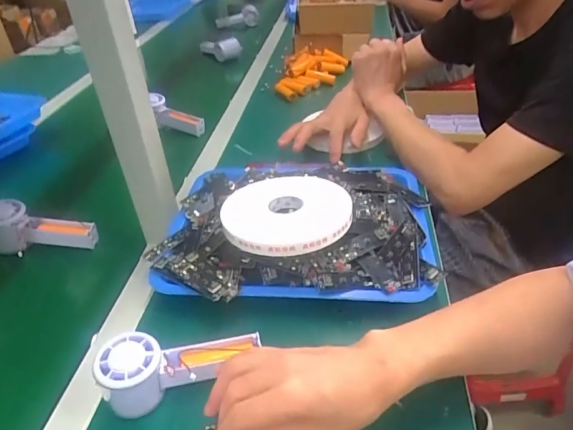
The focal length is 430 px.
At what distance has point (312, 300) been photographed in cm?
46.7

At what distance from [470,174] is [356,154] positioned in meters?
0.20

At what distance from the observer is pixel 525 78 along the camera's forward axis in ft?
2.32

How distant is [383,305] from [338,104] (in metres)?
0.43

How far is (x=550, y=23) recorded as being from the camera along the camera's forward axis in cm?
64.1

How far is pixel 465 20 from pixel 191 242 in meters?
0.59

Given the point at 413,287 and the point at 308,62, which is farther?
the point at 308,62

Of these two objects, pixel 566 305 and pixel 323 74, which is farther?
pixel 323 74

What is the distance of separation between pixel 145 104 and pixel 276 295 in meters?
0.26

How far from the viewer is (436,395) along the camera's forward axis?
38.9 cm

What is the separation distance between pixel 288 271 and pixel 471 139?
1.11 m

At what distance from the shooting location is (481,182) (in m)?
0.61

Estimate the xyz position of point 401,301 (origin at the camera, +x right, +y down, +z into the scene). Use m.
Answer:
(0.122, 0.092, 0.458)

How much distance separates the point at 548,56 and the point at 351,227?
424 millimetres

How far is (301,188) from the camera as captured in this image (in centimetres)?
53.8

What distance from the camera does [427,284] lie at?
46.2cm

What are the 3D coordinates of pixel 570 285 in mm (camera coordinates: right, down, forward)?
(246, 61, 372)

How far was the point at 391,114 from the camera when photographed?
2.634 feet

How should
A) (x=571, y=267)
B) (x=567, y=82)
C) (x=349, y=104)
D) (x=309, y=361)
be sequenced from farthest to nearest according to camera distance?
(x=349, y=104), (x=567, y=82), (x=571, y=267), (x=309, y=361)

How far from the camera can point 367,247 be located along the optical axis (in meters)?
0.49

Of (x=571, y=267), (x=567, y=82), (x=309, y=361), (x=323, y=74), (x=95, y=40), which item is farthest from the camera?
(x=323, y=74)

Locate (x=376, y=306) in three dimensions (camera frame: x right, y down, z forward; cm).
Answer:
(9.6, 9.8, 46.2)
